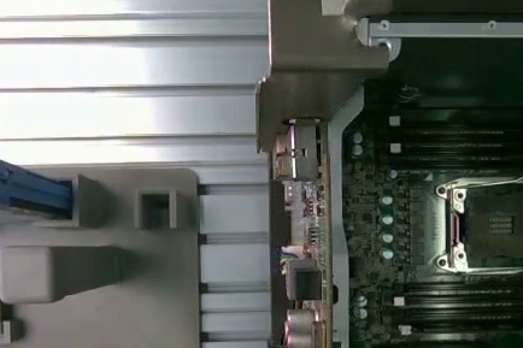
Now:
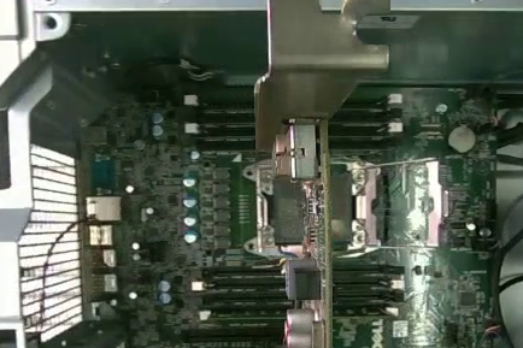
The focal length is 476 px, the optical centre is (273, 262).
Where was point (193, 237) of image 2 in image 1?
[390, 254]
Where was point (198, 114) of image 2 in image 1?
[401, 135]
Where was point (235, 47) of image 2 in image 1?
[479, 72]
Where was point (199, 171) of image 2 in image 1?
[392, 189]
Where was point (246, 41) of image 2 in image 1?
[500, 66]
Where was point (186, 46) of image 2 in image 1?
[437, 70]
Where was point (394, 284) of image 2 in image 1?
out of view
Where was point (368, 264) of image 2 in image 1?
out of view
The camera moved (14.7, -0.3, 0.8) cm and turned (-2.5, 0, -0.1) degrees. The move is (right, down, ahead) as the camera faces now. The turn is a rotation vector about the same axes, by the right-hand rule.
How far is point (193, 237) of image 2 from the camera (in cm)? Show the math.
Same point in image 1: (390, 254)
Lens distortion: small
Corrected for the turn = (390, 254) rotated by (2.5, 0, 0.1) degrees = (390, 233)
Disparity in x = 390 - 193 = 197 px
Pixels from centre = 390 - 273 = 117 px
Depth = (focal length × move right - pixels from centre × move ahead) / disparity = (476 × 14.7 - 117 × 0.8) / 197 = (6997.2 - 93.6) / 197 = 6903.6 / 197 = 35.0 cm
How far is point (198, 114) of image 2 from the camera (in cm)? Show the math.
Same point in image 1: (401, 135)
Lens distortion: small
Corrected for the turn = (401, 135) rotated by (2.5, 0, 0.1) degrees = (403, 113)
Disparity in x = 403 - 198 = 205 px
Pixels from centre = 403 - 273 = 130 px
Depth = (focal length × move right - pixels from centre × move ahead) / disparity = (476 × 14.7 - 130 × 0.8) / 205 = (6997.2 - 104) / 205 = 6893.2 / 205 = 33.6 cm
